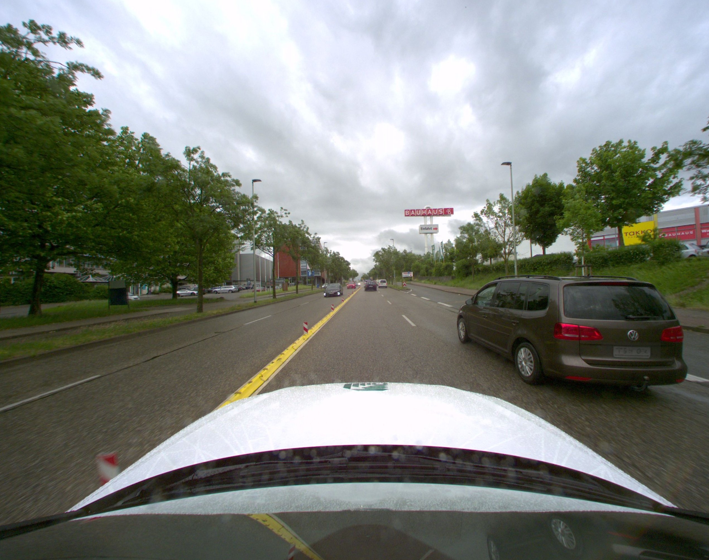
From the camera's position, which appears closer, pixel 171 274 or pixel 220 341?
pixel 220 341

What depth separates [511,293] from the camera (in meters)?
4.54

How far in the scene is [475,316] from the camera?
5724 millimetres

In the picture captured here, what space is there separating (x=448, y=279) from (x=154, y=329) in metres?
44.3

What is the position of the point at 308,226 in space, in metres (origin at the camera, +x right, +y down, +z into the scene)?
(-6.32, -7.34, 38.24)

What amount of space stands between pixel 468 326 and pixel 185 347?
727cm

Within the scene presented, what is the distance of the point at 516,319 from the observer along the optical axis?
418cm

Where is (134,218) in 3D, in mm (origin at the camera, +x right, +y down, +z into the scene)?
(-12971, -3583, 16439)

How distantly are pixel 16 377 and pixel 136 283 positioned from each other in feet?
96.6

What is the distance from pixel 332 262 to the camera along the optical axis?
55.1 m

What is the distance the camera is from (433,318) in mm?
10923

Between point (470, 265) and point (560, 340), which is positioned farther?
point (470, 265)

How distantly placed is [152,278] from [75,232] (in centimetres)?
2124

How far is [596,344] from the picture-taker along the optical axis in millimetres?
2870

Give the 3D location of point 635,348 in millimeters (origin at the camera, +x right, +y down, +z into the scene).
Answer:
(2947, 708, 2743)

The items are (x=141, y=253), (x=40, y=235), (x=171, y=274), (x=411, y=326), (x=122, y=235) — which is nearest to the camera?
(x=411, y=326)

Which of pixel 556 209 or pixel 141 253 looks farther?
pixel 556 209

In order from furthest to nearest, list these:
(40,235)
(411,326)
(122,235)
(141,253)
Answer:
1. (141,253)
2. (122,235)
3. (40,235)
4. (411,326)

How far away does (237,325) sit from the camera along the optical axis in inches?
435

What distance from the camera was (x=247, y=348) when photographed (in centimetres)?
675

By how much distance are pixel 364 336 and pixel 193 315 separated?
11.0 meters

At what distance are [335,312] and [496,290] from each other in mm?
9458

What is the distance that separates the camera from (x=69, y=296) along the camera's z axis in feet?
143
